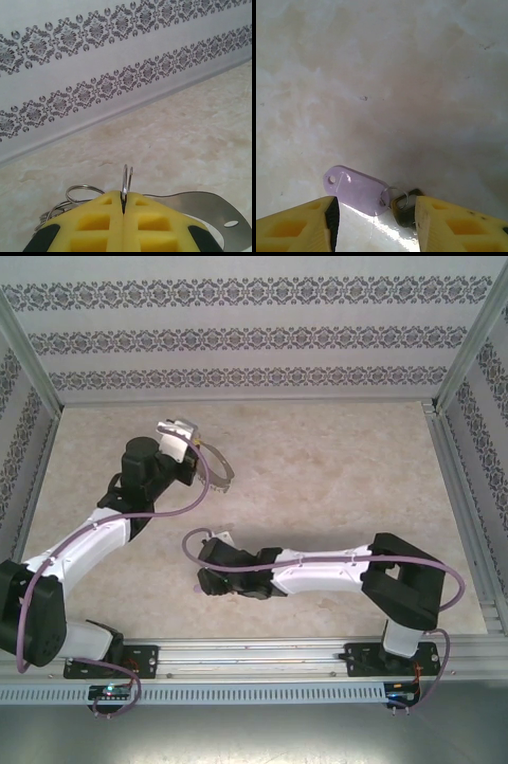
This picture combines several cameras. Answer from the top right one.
Say how far the tool tip is from the key at 356,190. I need it in mm.
47
